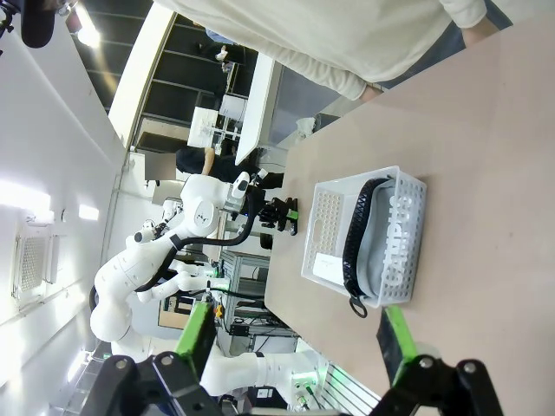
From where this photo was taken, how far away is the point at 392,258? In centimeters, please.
47.3
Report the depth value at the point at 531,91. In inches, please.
11.1
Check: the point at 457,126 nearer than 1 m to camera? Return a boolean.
true
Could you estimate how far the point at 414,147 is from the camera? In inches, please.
21.6
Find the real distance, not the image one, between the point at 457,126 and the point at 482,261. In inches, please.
8.5
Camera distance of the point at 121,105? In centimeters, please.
500.7
